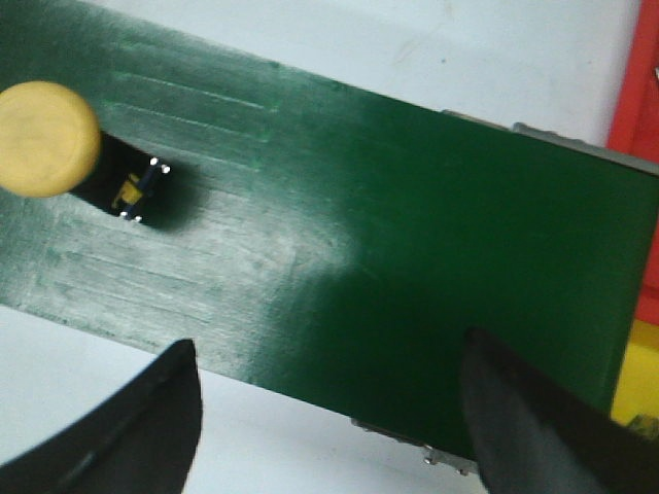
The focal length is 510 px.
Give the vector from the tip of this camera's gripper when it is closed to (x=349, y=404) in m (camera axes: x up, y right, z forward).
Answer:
(-0.043, 0.007, 0.108)

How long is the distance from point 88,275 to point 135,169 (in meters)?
0.060

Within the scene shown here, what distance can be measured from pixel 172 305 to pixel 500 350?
0.539 ft

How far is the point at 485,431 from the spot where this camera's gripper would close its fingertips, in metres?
0.033

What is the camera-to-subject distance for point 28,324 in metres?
0.295

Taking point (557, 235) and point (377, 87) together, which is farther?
point (377, 87)

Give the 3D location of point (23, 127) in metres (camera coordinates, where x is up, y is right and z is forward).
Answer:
(0.029, -0.081, 0.137)

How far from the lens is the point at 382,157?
0.770ft

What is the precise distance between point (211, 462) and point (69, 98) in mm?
224

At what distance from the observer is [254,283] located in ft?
0.752

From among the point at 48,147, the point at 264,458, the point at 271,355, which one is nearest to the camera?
the point at 48,147

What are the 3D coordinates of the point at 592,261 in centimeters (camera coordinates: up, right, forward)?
(-1.2, 12.1, 23.2)

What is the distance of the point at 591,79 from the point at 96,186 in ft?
0.941

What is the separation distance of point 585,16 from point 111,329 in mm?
323

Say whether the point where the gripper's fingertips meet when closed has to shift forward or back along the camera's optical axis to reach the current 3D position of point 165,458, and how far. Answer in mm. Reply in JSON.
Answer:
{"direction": "back", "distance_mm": 26}

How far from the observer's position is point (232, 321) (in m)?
0.228

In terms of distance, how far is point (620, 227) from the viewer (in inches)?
9.20

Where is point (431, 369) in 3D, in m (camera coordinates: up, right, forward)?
(-0.060, 0.047, 0.227)

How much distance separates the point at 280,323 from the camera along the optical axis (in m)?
0.228

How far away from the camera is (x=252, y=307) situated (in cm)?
22.8

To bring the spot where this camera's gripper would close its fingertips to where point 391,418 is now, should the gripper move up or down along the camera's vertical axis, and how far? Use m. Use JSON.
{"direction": "down", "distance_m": 0.049}

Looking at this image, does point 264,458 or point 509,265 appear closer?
point 509,265

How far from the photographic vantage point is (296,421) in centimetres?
29.3

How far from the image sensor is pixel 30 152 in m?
0.137

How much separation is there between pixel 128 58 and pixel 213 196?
0.248 ft

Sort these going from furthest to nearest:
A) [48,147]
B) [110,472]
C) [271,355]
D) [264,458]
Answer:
1. [264,458]
2. [271,355]
3. [48,147]
4. [110,472]

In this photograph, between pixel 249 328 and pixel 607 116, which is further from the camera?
pixel 607 116
